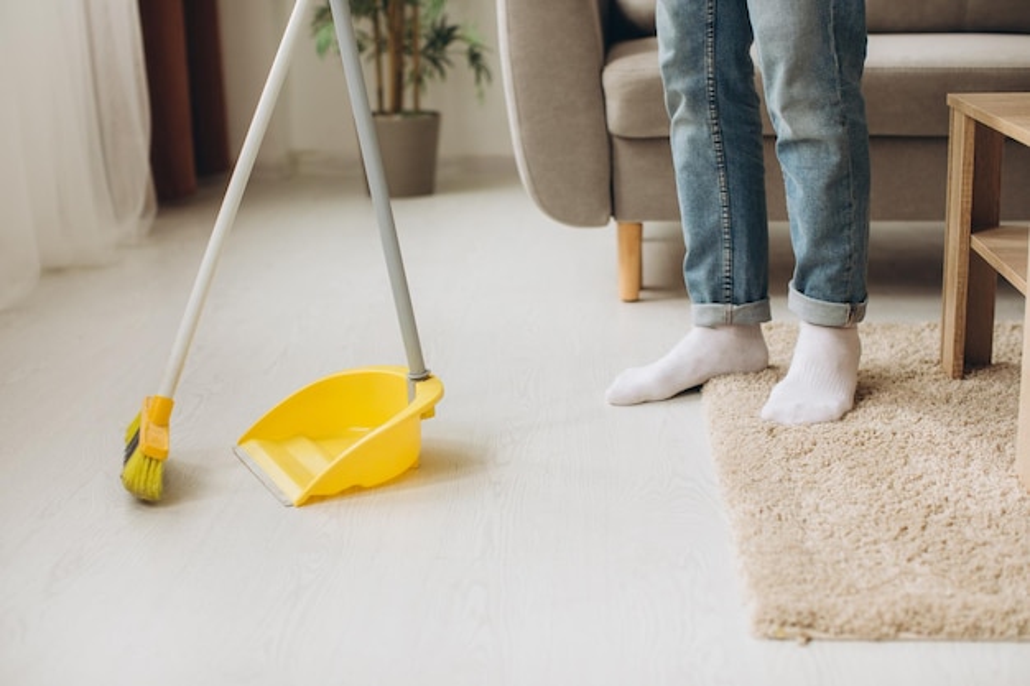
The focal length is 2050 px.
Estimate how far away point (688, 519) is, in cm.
250.9
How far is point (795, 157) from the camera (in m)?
2.70
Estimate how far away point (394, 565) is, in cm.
241.3
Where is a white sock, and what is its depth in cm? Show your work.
Position in the image: (693, 364)
Opposite edges: (606, 397), (764, 338)
Size in pixels = sqrt((764 - 606)^2 + (397 - 338)^2) = 169 px
Real size ≈ 24.0 cm
Depth = focal length * real size / size in pixels = 2050 * 24.0 / 169 = 291.1 cm
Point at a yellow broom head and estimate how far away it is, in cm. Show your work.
Position in the image: (147, 449)
Opposite edges: (140, 499), (155, 397)
Size in pixels = sqrt((155 - 140)^2 + (499 - 397)^2) = 103 px
Real size ≈ 13.1 cm
Depth = focal length * real size / size in pixels = 2050 * 13.1 / 103 = 260.7 cm
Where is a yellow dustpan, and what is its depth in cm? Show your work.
Position in the image: (341, 433)
Opposite edges: (250, 468), (441, 395)
Size in pixels = sqrt((441 - 250)^2 + (468 - 395)^2) = 204 px
Real size ≈ 27.2 cm
Depth = focal length * real size / size in pixels = 2050 * 27.2 / 204 = 273.3 cm
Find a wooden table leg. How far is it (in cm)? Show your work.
Position in the image: (958, 250)
Opposite edges: (961, 375), (971, 119)
Size in pixels = sqrt((971 - 961)^2 + (375 - 119)^2) = 256 px
Real size ≈ 36.6 cm
Depth = focal length * real size / size in pixels = 2050 * 36.6 / 256 = 293.1 cm
